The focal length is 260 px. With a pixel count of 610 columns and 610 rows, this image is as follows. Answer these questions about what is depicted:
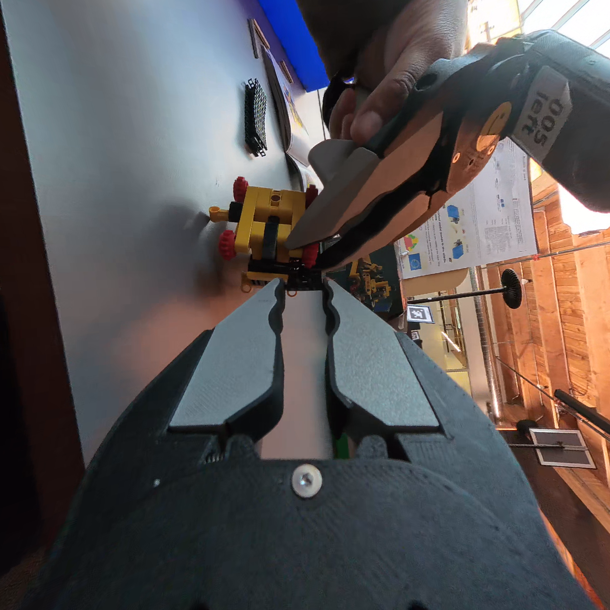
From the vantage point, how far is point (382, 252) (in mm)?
408

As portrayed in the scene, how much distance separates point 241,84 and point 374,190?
214 mm

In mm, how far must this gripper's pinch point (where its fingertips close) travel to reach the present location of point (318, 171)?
68

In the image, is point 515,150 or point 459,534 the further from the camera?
point 515,150

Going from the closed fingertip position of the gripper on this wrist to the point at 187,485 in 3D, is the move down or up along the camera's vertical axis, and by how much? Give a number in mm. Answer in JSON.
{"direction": "down", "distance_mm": 48}

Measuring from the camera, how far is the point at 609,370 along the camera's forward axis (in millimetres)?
3457

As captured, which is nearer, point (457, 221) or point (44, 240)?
point (44, 240)

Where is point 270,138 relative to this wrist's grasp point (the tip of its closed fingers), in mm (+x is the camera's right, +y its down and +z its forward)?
(-40, -182, 149)

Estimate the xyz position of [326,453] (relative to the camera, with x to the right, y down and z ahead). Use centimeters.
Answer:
(2.8, 18.9, 32.4)

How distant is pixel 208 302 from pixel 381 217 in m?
0.126

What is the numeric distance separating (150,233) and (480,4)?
7235 millimetres

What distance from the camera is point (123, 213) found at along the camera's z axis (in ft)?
0.389

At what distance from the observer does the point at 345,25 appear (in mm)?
171

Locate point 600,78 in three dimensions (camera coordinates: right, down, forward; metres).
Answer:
(0.138, -0.105, 0.119)

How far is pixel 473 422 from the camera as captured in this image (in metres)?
0.065

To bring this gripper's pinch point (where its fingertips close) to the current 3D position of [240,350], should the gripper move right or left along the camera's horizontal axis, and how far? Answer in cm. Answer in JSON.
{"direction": "left", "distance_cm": 2.1}

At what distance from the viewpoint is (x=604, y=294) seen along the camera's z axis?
339.2 centimetres

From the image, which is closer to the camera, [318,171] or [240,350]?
[240,350]

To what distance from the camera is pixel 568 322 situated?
4.400 meters

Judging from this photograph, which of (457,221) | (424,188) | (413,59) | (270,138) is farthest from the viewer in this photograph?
(457,221)

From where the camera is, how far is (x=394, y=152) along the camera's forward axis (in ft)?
0.421

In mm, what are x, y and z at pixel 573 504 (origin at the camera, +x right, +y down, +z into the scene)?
(3978, 2953, 3785)

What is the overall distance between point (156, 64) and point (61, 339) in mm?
165

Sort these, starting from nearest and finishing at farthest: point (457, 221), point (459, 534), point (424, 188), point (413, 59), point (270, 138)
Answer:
point (459, 534), point (413, 59), point (424, 188), point (270, 138), point (457, 221)

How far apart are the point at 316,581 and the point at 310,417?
27.1 centimetres

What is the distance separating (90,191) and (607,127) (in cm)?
23.0

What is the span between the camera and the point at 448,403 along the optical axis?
0.228 feet
